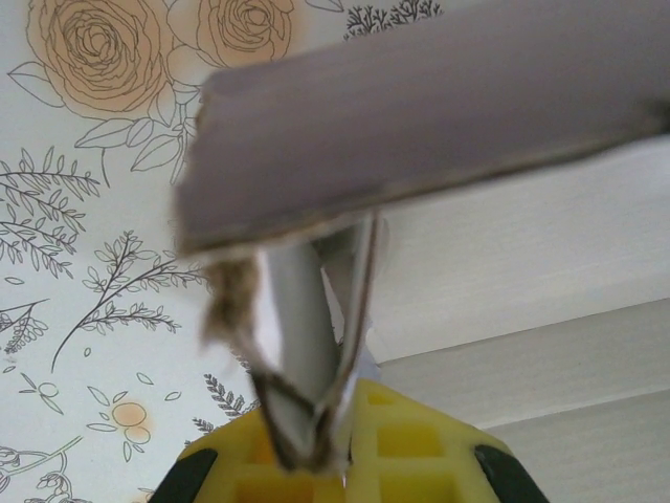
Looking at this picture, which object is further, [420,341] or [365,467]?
[420,341]

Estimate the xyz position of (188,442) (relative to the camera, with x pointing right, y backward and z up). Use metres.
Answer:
(-0.060, -0.161, -0.076)

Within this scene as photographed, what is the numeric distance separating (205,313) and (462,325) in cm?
9.3

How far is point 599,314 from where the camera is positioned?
15.8 cm

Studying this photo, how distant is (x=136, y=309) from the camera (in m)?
0.142

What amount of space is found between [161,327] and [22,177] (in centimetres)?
6.4

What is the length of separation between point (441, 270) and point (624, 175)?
6.7cm

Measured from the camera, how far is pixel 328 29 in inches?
4.57

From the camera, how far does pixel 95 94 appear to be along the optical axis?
0.119 metres

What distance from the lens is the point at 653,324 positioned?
0.157 meters

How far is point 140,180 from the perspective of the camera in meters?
0.128

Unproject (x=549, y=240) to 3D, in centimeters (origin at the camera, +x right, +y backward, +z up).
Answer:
(7.3, -14.1, 0.4)

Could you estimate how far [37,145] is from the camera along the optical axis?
123 millimetres

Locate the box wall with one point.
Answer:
(440, 94)

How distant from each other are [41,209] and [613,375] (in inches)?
8.36

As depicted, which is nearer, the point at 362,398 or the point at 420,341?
the point at 362,398

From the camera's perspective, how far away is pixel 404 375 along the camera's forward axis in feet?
0.501

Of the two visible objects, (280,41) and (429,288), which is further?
(429,288)
